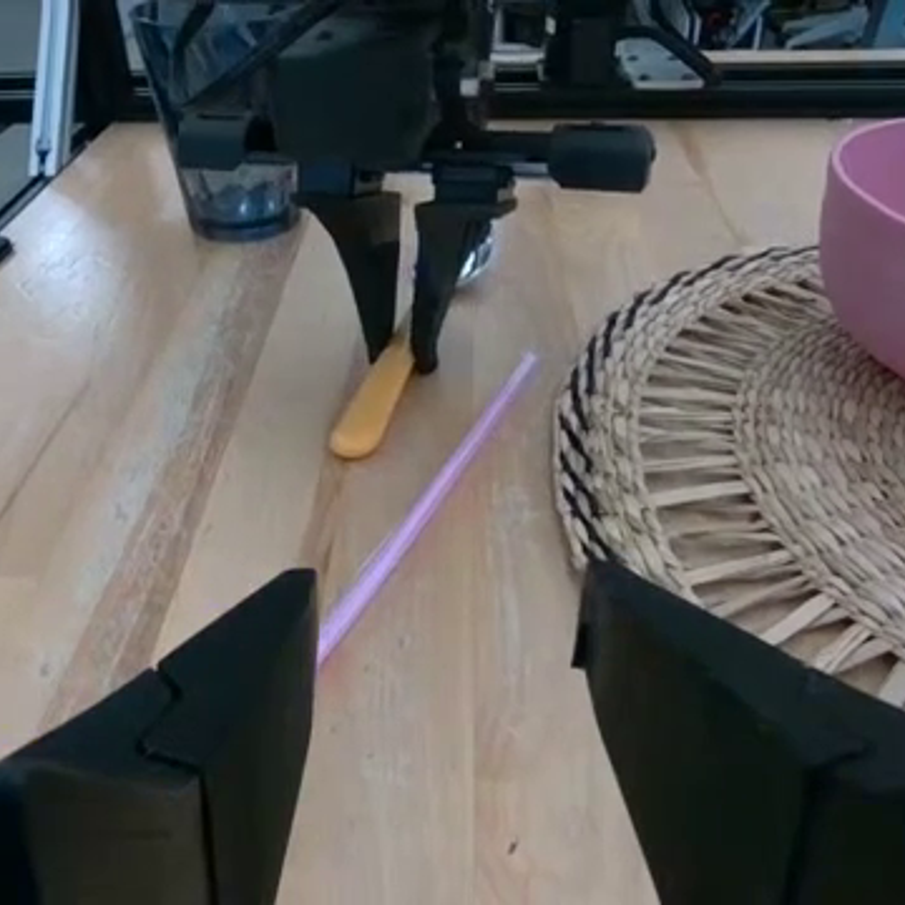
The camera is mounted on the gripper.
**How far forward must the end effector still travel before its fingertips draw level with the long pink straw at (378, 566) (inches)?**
5.4

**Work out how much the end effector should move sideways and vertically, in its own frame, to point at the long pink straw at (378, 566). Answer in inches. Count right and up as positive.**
-0.2, -2.7

